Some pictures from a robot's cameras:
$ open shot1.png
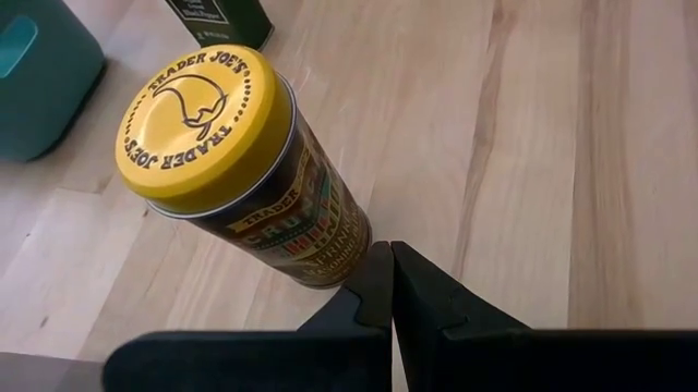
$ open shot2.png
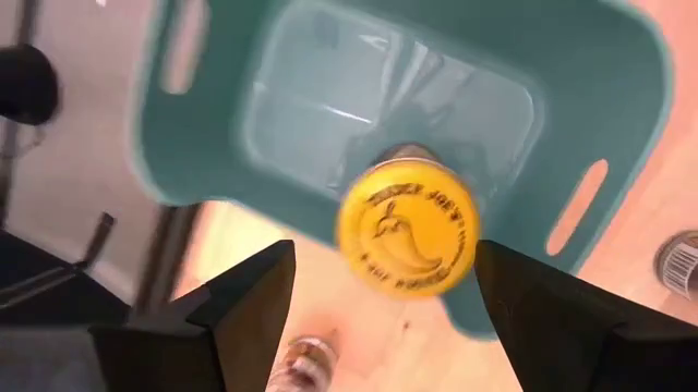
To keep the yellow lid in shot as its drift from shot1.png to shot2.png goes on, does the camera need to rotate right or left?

right

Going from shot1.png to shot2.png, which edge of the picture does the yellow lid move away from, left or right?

left

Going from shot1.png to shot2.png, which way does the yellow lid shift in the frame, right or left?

right

